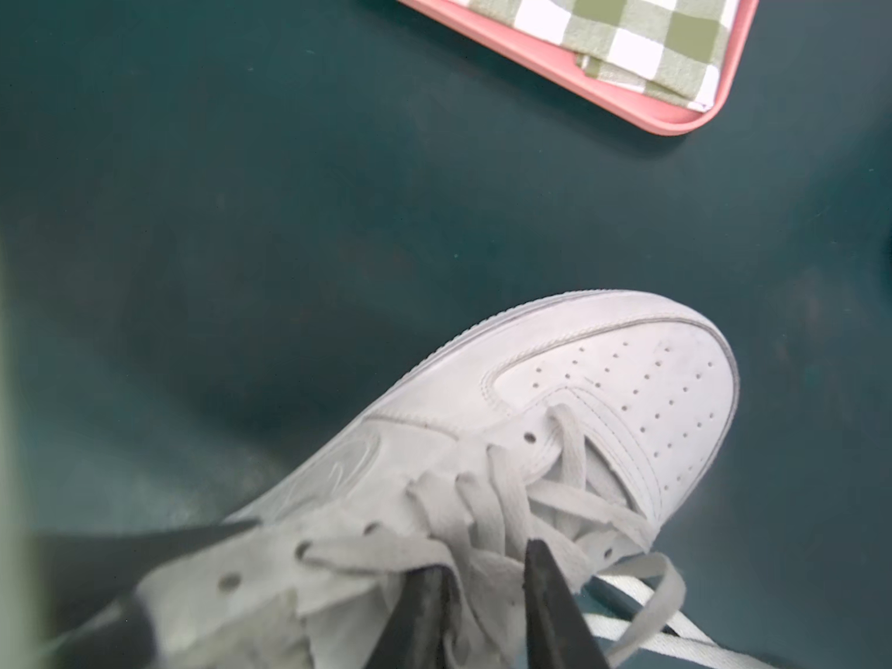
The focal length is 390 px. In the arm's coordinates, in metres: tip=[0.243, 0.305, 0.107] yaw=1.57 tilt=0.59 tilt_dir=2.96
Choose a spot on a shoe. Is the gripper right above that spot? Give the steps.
Shoe: at (552, 432)
Spot straight below the gripper: (475, 570)
Offset right in the picture ≈ 0.027 m
Offset up in the picture ≈ 0.029 m
Picture right, in the arm's axes = (cos(yaw), sin(yaw)) = (cos(1.57), sin(1.57)) = (0.001, 1.000)
Picture up, in the arm's axes = (-sin(yaw), cos(yaw)) = (-1.000, 0.001)
Move = offset right × picture right + offset up × picture up = 0.027 × (0.001, 1.000) + 0.029 × (-1.000, 0.001) = (-0.029, 0.027) m
New position = tip + move = (0.243, 0.305) + (-0.029, 0.027) = (0.214, 0.332) m
Distance to move = √((-0.029)² + 0.027²) = 0.040 m
Lined up (within 0.02 m)? 0.040 ≥ 0.02, so no
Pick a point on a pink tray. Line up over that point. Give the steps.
Pink tray: at (669, 120)
Spot straight below the gripper: (475, 570)
Offset right in the picture ≈ 0.112 m
Offset up in the picture ≈ 0.174 m
Picture right, in the arm's axes = (cos(yaw), sin(yaw)) = (cos(1.57), sin(1.57)) = (0.001, 1.000)
Picture up, in the arm's axes = (-sin(yaw), cos(yaw)) = (-1.000, 0.001)
Move = offset right × picture right + offset up × picture up = 0.112 × (0.001, 1.000) + 0.174 × (-1.000, 0.001) = (-0.174, 0.112) m
New position = tip + move = (0.243, 0.305) + (-0.174, 0.112) = (0.069, 0.417) m
Distance to move = √((-0.174)² + 0.112²) = 0.207 m
Lined up already (within 0.02 m)? 0.207 ≥ 0.02, so no
